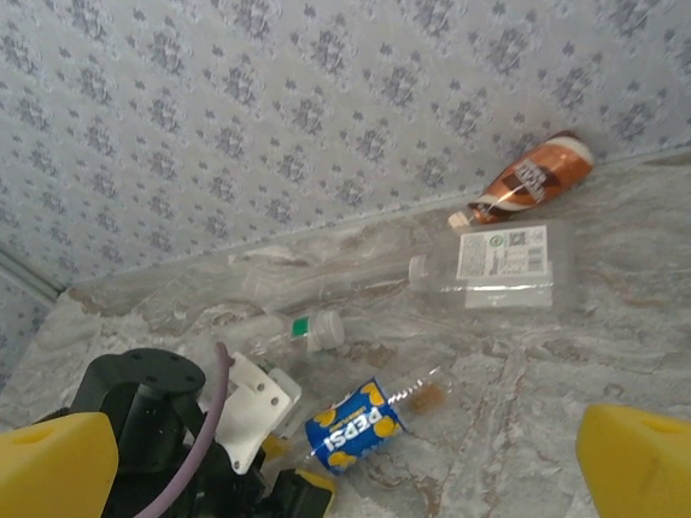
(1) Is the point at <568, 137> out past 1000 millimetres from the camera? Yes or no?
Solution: No
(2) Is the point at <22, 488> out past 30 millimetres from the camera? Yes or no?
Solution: Yes
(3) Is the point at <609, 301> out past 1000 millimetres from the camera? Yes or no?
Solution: No
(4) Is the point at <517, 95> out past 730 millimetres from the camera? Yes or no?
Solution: No
